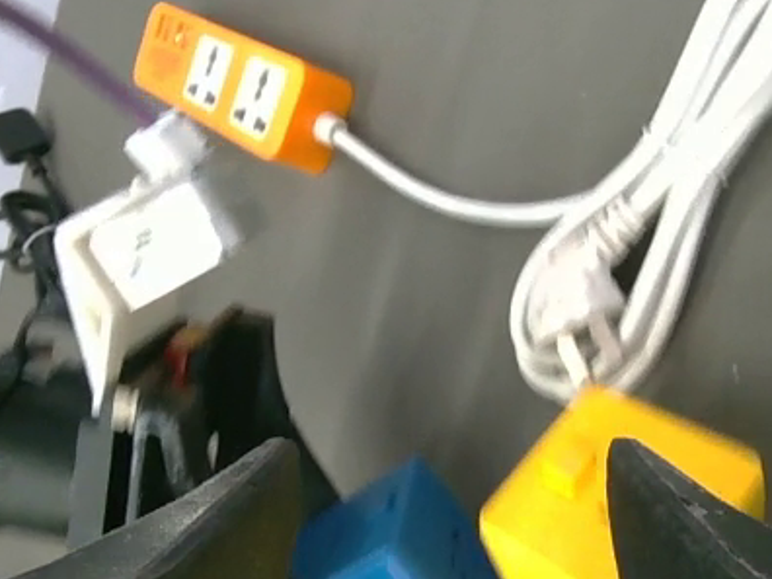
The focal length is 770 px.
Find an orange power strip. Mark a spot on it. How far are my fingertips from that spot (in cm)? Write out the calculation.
Where the fingertips would meet: pixel (452, 455), depth ≈ 14.9 cm
Orange power strip: pixel (252, 92), depth ≈ 37.2 cm
Forward = object depth - fingertip depth = 37.2 - 14.9 = 22.3 cm
Right of the fingertips ≈ -10.3 cm
Down from the fingertips ≈ -14.7 cm
Straight-line distance = √(forward² + right² + down²) = √(22.3² + (-10.3)² + (-14.7)²) = 28.6 cm
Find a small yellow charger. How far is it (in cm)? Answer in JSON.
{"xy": [542, 521], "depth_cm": 20.8}
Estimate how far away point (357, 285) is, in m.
0.364
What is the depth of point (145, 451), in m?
0.212
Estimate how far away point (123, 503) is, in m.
0.228
